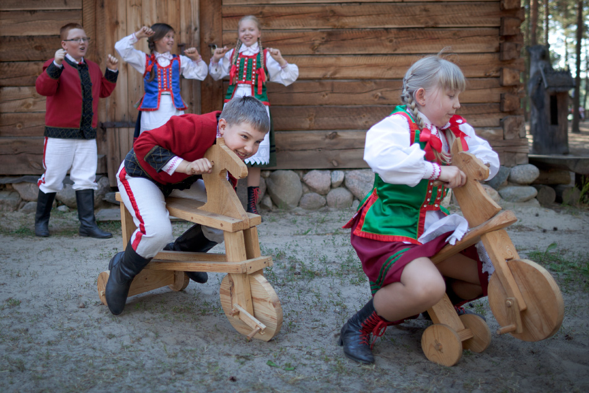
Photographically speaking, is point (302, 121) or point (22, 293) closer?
point (22, 293)

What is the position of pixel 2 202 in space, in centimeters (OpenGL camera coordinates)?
(-320, -6, -538)

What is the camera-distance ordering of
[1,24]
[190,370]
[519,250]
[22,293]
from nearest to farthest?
[190,370]
[22,293]
[519,250]
[1,24]

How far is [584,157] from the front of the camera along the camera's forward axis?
19.3 ft

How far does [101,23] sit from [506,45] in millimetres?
4479

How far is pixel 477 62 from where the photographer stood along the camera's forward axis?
222 inches

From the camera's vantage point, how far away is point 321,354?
219cm

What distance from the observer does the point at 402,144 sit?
2.04 m

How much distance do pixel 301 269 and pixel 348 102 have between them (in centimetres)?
274

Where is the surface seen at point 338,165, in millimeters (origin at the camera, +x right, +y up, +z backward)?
(503, 353, -5641)

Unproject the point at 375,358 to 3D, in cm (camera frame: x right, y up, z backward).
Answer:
(36, -72, -216)

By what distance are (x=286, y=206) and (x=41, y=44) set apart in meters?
3.16

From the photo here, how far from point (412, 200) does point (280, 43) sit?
3733 millimetres

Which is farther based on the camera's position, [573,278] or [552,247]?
[552,247]

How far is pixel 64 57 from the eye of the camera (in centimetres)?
415

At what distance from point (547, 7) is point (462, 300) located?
1685 centimetres

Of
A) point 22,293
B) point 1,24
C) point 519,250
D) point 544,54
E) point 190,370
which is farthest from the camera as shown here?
point 544,54

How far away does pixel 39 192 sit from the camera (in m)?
4.45

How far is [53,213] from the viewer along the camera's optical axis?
5219 millimetres

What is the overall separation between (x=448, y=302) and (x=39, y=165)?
15.8 ft

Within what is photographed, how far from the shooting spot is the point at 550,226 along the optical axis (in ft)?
16.0

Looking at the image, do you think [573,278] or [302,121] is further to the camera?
[302,121]

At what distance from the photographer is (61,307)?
2.65m
